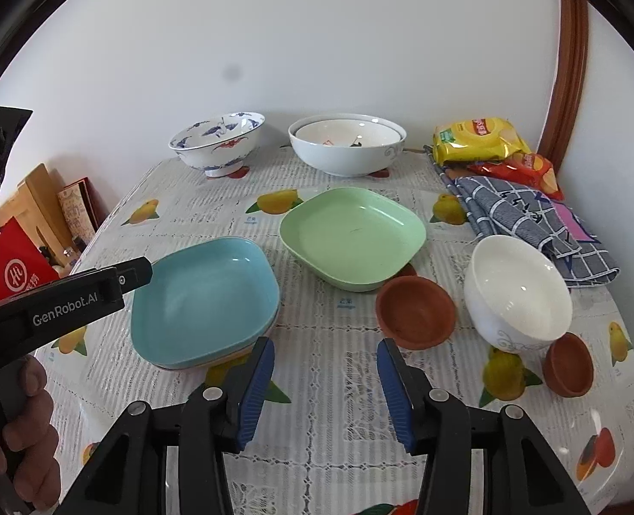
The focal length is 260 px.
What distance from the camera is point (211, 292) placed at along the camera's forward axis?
0.828ft

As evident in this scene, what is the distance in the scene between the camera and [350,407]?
17.9 cm

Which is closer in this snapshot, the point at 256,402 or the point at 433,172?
the point at 256,402

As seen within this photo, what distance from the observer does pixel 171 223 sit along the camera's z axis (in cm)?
35.1

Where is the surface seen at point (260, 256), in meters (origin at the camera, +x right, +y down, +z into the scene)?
(-0.054, -0.001, 0.253)

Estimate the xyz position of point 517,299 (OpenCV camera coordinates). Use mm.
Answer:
(211, 40, 218)

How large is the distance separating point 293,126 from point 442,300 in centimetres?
37.6

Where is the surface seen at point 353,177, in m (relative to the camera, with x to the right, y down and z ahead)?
(0.058, -0.129, 0.410)

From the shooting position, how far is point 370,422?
0.553 feet

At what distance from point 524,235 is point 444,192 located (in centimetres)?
18.0

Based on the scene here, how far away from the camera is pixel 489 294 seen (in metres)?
0.231

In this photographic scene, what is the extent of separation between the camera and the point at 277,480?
139mm

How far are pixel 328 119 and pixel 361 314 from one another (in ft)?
1.316

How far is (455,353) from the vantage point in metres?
0.203

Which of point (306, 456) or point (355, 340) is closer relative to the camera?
point (306, 456)

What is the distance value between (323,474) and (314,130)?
1.668 ft

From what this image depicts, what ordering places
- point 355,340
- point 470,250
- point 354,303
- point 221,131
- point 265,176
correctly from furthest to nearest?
1. point 221,131
2. point 265,176
3. point 470,250
4. point 354,303
5. point 355,340

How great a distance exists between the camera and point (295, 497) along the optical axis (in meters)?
0.129

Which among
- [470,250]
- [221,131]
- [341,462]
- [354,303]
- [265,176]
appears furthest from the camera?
[221,131]

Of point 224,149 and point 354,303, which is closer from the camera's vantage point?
point 354,303

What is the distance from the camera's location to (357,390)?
188 millimetres

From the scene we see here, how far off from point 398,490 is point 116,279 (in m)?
0.219

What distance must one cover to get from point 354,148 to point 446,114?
0.309m
